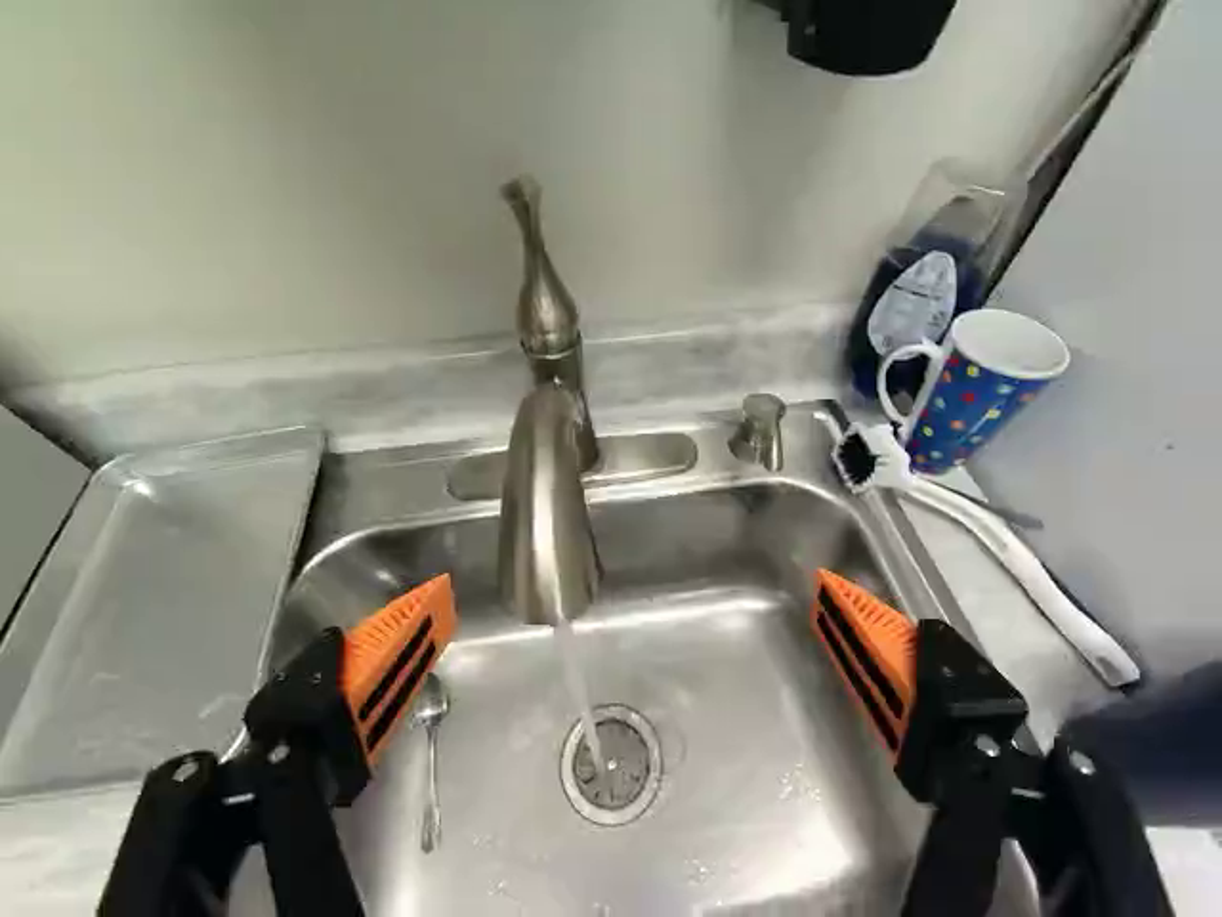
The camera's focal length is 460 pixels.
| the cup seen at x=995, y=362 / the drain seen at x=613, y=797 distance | 55.5 centimetres |
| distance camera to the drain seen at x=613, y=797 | 49.0 centimetres |
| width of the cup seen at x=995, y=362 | 9.4 centimetres |
